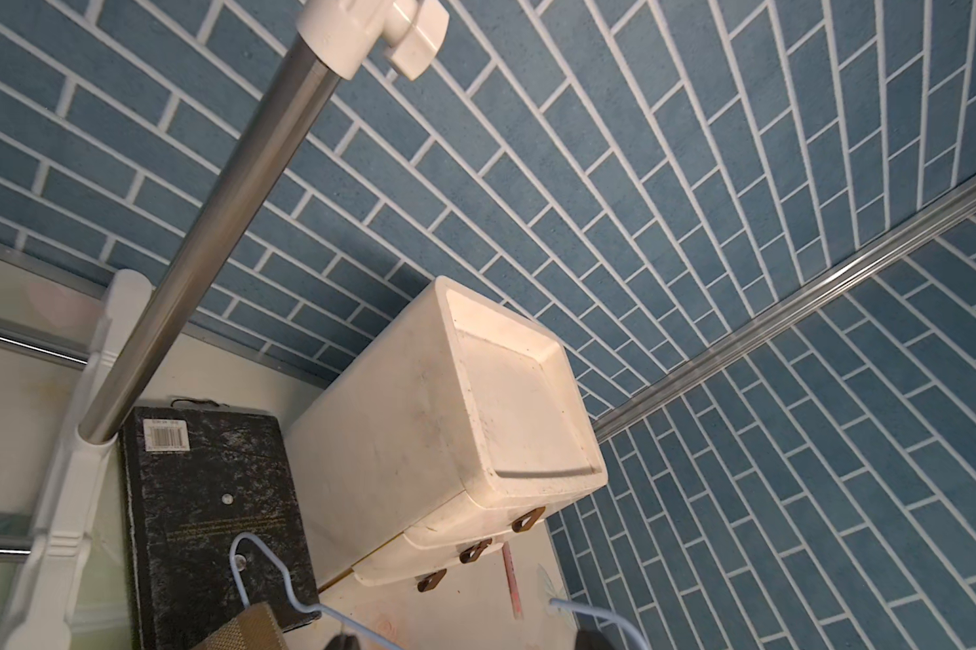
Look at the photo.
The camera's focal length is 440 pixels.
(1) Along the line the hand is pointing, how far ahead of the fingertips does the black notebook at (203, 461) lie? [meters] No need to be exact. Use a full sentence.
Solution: The forward distance from the fingertips along the gripper's pointing direction to the black notebook at (203, 461) is 0.29 meters.
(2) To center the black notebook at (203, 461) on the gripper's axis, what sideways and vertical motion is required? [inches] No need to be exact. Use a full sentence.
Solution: In gripper coordinates, pointing the fingers straight at the black notebook at (203, 461) calls for a shift of 10 inches to the left and 6 inches down.
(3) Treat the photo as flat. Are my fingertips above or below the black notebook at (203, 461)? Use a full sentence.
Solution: The fingertips appear below the black notebook at (203, 461) in the photo.
